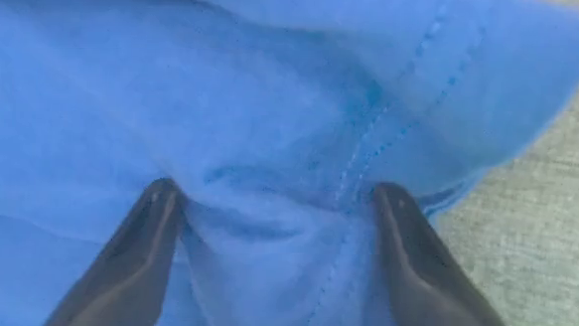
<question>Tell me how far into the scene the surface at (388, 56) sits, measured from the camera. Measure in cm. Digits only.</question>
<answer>8.2</answer>
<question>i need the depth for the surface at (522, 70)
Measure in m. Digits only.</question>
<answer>0.077</answer>
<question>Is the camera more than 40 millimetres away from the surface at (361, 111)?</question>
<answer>Yes.</answer>
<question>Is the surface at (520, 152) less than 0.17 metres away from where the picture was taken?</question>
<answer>Yes.</answer>
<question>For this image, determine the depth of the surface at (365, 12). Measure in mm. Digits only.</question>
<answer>80</answer>
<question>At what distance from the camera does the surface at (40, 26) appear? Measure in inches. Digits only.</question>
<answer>4.0</answer>
